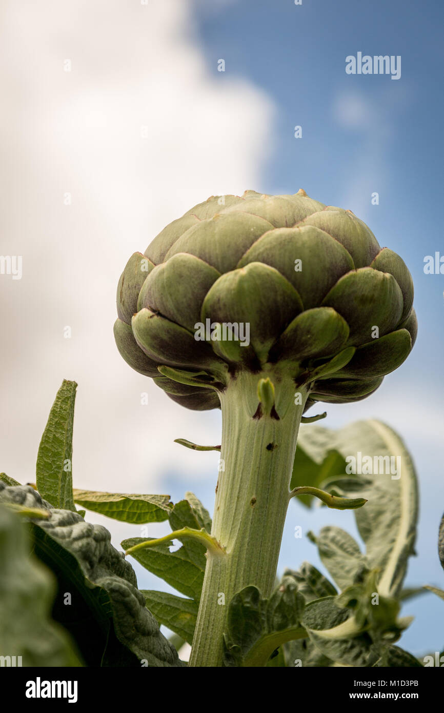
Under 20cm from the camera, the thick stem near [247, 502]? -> nope
